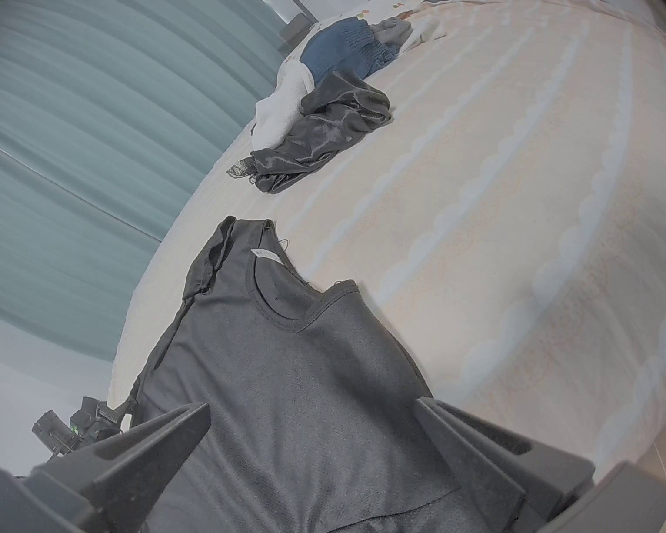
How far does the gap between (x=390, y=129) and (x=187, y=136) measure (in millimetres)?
1482

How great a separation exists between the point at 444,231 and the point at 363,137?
0.595ft

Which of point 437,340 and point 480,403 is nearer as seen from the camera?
point 480,403

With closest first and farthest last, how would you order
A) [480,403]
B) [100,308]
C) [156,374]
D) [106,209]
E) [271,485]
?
[480,403] → [271,485] → [156,374] → [106,209] → [100,308]

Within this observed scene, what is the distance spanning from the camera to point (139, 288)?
0.996 metres

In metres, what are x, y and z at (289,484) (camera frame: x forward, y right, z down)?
(0.106, -0.025, 0.144)

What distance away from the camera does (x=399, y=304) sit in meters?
0.141

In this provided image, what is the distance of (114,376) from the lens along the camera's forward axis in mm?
661

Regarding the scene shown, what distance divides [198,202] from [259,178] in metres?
0.603

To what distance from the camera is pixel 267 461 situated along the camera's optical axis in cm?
12.3

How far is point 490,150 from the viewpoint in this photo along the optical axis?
0.151 meters

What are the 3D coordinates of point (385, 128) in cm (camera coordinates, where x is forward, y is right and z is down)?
(24.6, 6.5, -16.3)

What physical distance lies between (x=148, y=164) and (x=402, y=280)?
1679 mm

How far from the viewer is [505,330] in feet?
0.322

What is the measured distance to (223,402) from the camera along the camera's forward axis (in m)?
0.179

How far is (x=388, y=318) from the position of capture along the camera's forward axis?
0.460 ft

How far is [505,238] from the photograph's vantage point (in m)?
0.119

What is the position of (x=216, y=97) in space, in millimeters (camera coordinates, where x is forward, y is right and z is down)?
(1108, -675, -1072)

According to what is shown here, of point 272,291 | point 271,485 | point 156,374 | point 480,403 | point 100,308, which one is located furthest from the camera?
point 100,308

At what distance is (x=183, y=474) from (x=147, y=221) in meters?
1.686

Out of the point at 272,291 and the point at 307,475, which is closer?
the point at 307,475

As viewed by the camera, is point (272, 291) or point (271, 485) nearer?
point (271, 485)

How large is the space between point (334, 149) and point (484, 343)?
263 mm
